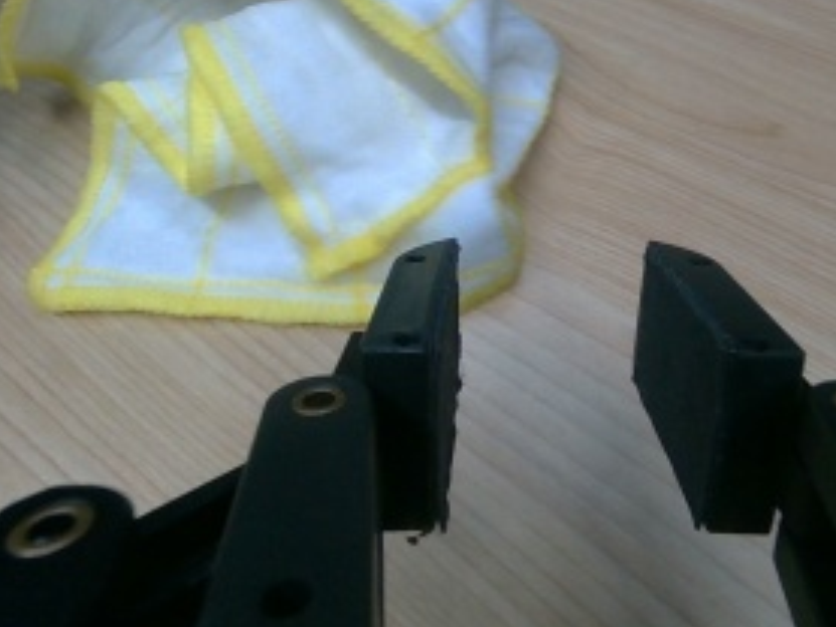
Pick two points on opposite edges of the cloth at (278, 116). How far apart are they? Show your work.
Physical size ~ 14.0 cm
Endpoints: (92, 116), (547, 116)
Apparent size = 547 - 92 = 455 px
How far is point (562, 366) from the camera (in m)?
0.17
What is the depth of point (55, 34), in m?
0.20
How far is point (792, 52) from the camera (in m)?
0.24
